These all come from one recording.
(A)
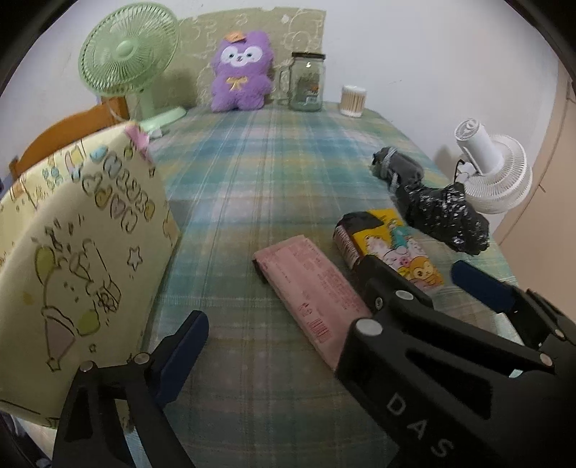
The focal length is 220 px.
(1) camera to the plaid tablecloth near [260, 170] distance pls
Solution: 230 mm.
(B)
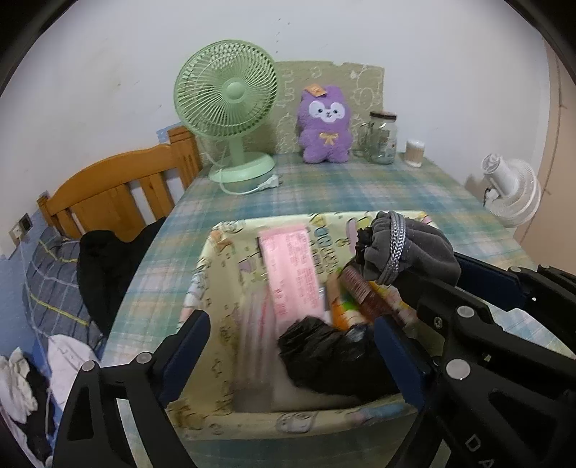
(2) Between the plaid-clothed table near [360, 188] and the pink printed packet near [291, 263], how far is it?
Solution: 316 mm.
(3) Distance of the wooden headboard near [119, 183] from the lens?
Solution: 574 mm.
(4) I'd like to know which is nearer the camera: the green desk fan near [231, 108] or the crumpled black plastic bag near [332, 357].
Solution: The crumpled black plastic bag.
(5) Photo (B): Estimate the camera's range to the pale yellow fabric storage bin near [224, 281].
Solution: 173 mm.
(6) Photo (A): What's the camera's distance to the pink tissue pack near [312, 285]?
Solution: 129 mm.
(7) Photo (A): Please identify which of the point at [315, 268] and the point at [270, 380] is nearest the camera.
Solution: The point at [270, 380].
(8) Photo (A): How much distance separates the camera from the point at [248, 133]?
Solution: 307 mm.
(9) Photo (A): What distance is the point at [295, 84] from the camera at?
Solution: 368 mm.
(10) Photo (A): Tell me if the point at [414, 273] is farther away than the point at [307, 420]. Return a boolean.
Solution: True
